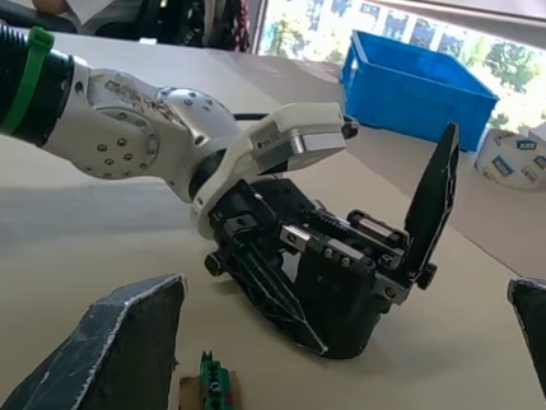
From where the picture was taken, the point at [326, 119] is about 25.9 cm away.
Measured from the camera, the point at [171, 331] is 9.5 cm away.
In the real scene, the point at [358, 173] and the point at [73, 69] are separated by 28.9 cm, point to point.
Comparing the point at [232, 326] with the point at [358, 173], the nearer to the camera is the point at [232, 326].
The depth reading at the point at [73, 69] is 28.3 cm.
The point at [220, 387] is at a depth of 22.2 cm.
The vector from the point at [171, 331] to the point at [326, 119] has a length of 18.4 cm.
